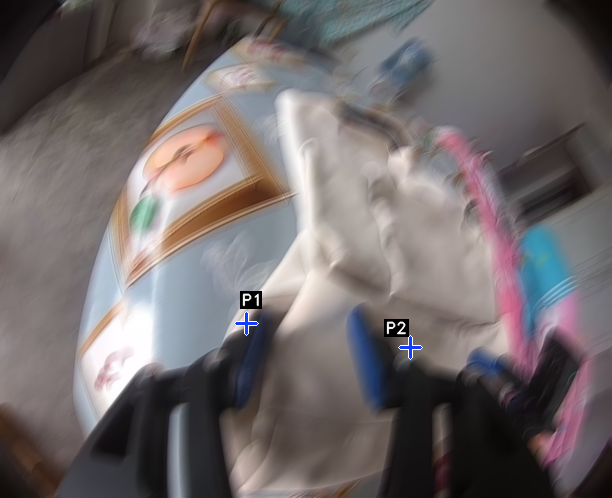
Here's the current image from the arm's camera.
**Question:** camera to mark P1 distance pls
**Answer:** 11.1 centimetres.

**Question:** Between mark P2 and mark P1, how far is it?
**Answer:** 13.6 centimetres.

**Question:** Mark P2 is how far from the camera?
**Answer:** 17.0 centimetres.

